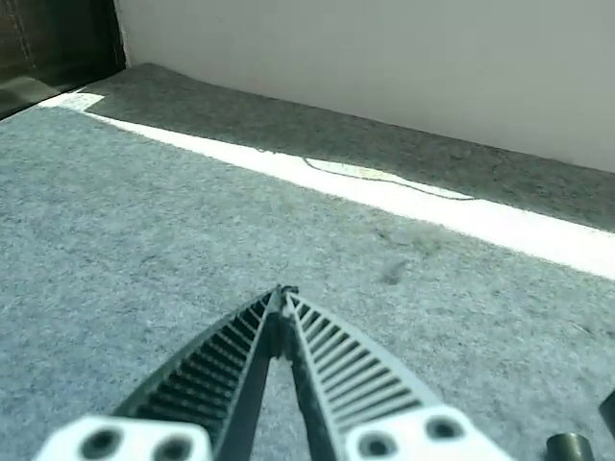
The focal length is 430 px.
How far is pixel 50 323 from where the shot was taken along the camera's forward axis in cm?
25.3

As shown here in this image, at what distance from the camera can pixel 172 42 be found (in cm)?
52.9

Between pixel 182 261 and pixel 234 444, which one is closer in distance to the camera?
pixel 234 444

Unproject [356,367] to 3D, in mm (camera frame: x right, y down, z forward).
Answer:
(11, 30, 95)

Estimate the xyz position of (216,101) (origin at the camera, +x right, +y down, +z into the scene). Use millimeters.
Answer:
(-104, -147, 495)

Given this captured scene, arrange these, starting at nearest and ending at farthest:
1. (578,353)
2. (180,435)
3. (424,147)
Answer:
1. (180,435)
2. (578,353)
3. (424,147)

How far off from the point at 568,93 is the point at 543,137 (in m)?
0.045

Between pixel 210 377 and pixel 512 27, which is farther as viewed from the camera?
pixel 512 27

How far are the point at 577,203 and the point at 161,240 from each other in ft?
1.103

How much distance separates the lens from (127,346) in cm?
24.2

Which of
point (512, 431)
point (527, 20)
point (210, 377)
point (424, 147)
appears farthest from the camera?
point (424, 147)

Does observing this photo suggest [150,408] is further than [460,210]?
No

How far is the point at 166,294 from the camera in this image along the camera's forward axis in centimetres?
27.2

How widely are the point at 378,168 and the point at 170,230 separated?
0.191 m

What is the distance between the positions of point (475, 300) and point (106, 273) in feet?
0.783

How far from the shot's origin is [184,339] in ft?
0.808

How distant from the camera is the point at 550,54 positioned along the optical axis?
37.5 centimetres

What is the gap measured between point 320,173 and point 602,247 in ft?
0.744

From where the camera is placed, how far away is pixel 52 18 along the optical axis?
0.507 m

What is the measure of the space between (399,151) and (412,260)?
15.5 centimetres

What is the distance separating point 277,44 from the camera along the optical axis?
474 mm

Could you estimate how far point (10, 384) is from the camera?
8.72 inches

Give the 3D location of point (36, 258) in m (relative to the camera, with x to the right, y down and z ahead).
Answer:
(-0.182, 0.019, 0.291)
